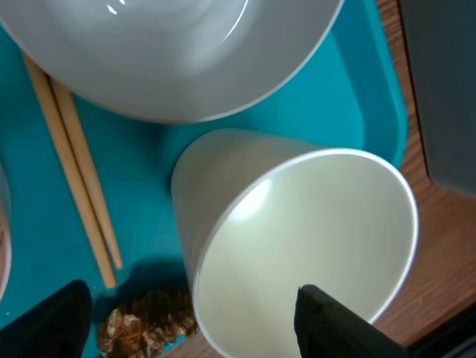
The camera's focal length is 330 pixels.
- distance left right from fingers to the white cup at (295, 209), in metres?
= right 0.049
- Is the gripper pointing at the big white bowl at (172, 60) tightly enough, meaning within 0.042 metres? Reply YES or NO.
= NO.
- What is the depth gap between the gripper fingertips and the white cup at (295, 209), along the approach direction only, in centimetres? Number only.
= 6.6
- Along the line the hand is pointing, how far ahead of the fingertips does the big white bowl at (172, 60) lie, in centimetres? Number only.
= 8.2
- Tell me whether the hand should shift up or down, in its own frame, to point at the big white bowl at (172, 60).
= up
